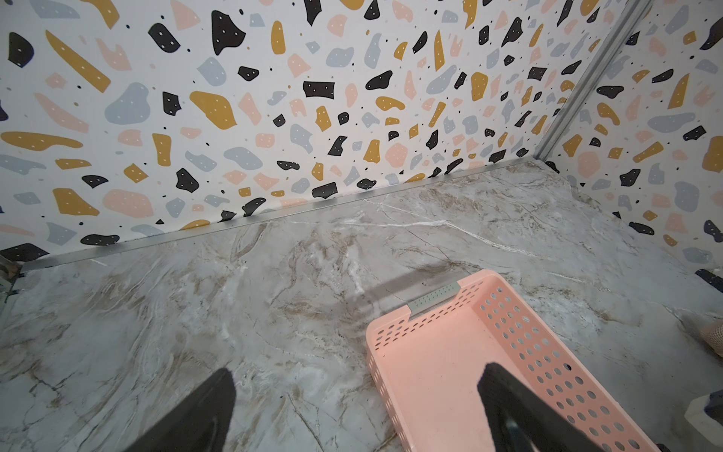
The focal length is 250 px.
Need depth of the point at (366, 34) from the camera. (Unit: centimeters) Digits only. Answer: 38
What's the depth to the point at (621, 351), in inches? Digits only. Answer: 15
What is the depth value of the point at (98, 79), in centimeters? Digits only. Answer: 30
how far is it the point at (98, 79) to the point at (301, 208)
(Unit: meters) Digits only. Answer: 0.32
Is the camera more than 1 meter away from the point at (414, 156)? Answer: No
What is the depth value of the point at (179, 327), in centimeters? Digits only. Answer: 35
